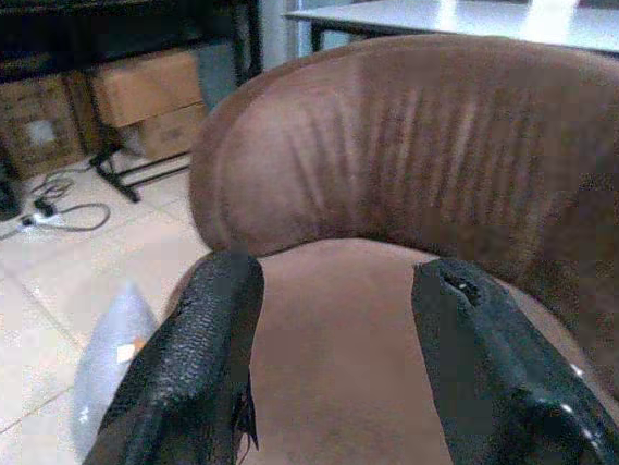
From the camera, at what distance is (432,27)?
95.0 centimetres

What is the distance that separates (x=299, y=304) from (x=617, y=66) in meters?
0.606

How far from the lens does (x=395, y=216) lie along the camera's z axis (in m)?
0.841

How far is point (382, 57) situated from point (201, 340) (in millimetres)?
844

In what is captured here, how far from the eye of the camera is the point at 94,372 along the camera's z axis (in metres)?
0.624

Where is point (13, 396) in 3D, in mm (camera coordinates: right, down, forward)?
(-685, 381, 1003)

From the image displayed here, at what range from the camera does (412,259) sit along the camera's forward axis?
0.816 m

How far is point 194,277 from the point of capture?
8.0 cm

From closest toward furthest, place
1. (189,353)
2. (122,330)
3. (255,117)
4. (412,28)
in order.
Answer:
1. (189,353)
2. (122,330)
3. (255,117)
4. (412,28)

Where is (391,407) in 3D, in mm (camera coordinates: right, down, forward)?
(99, 213, 535)

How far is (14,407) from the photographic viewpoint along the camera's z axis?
979 millimetres

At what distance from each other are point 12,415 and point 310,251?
2.524 feet

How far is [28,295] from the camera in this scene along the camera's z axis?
1291 millimetres

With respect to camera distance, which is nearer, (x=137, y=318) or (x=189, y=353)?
(x=189, y=353)

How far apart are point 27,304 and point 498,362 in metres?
1.475

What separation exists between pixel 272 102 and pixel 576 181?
502 millimetres

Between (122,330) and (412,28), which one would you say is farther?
(412,28)

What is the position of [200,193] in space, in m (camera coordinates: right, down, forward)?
(-0.188, -0.067, 0.767)

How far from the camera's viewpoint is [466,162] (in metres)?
0.764

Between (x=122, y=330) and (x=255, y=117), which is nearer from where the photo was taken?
(x=122, y=330)

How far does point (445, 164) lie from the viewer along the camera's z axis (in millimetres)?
780

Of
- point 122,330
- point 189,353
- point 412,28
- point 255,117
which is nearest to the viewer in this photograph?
point 189,353

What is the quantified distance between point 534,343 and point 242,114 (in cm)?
75.2
